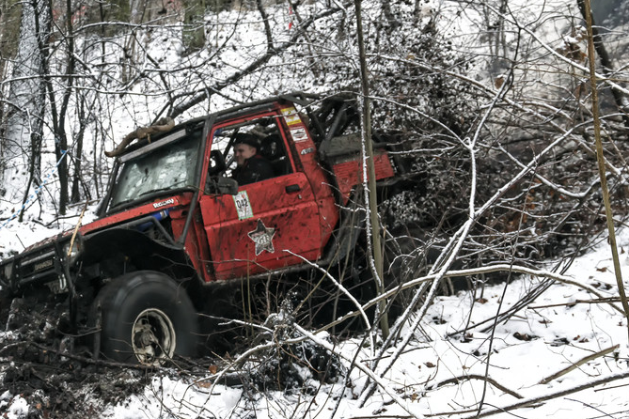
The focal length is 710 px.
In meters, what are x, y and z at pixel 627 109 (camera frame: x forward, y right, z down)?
(7.06, 3.12, -1.00)

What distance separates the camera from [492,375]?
4.40 m

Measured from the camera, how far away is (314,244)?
238 inches

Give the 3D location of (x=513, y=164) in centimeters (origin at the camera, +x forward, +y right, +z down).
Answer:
(713, 201, -45)

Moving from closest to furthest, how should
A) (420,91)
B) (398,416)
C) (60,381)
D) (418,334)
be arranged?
(398,416) → (60,381) → (418,334) → (420,91)

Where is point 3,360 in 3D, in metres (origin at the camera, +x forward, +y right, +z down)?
(4.32, -1.90, 0.92)

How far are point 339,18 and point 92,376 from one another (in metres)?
5.29

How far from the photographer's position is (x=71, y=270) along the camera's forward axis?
5.06 meters

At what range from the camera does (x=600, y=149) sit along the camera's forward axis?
5.62 feet

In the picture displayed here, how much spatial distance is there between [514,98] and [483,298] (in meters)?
1.89

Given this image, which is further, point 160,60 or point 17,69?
point 160,60

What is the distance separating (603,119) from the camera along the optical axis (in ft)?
19.7

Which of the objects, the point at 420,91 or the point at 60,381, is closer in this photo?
the point at 60,381

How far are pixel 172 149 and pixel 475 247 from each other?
2.64 metres

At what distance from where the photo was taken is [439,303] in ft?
21.3

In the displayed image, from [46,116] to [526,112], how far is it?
22.4ft

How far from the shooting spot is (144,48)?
9372 mm

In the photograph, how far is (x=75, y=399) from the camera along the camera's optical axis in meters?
4.05

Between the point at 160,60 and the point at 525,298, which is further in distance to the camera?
the point at 160,60

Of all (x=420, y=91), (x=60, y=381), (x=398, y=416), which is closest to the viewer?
(x=398, y=416)

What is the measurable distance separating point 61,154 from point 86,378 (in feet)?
19.7

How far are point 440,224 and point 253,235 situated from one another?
1591mm

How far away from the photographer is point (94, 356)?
4572mm
